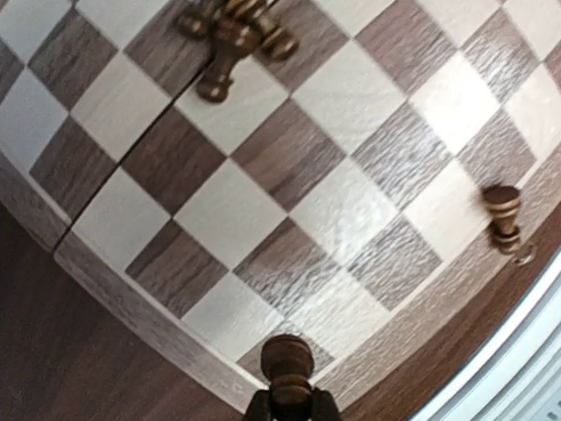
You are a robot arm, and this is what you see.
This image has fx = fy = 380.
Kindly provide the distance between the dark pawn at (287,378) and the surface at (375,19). 4.7 inches
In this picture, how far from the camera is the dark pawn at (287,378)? 3.7 inches
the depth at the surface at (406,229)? 5.6 inches
